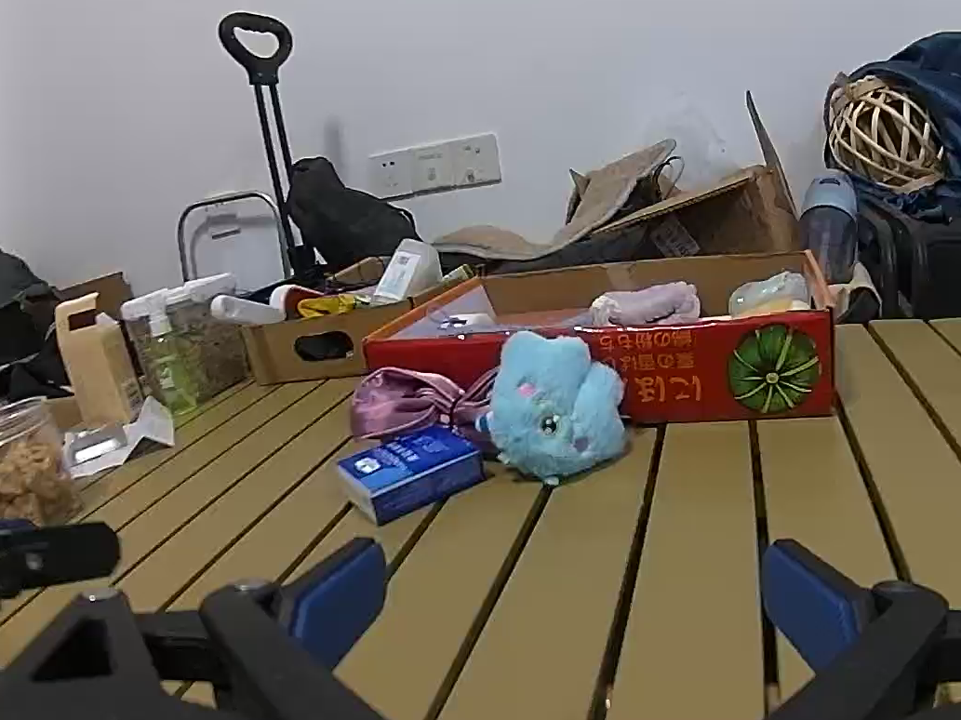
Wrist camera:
Question: Please check if the plush at (553, 425)'s width goes beyond 5.8 inches. Answer yes or no.
Answer: No

Question: the depth at the plush at (553, 425)? Give it in inches. A rough figure will do.
Answer: 15

